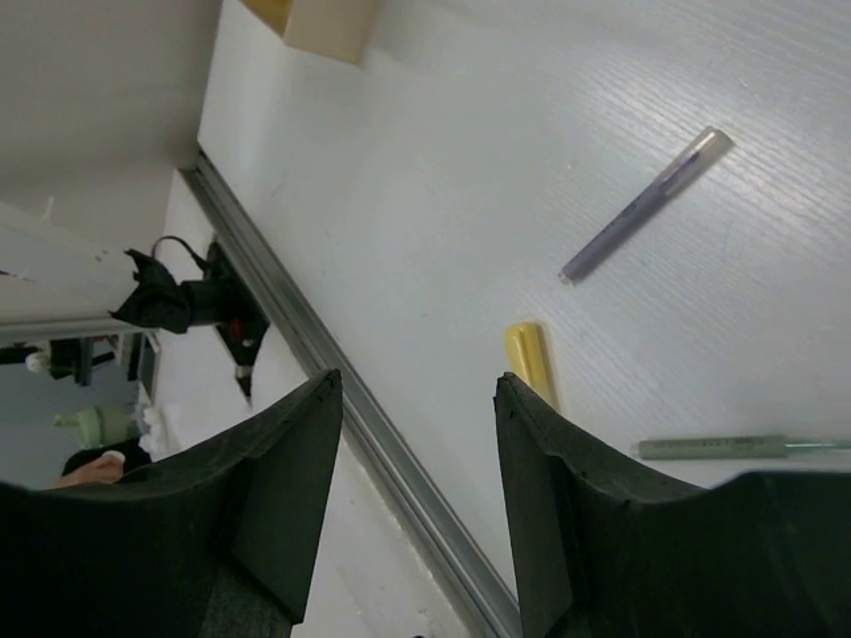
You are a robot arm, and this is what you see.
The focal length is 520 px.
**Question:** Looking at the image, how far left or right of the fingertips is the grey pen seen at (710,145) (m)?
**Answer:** Close to 0.147 m right.

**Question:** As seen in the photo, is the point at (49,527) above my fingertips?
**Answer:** No.

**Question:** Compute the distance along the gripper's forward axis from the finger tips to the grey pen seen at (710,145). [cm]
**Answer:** Estimated 16.1 cm.

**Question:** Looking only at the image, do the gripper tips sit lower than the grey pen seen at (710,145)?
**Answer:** Yes.

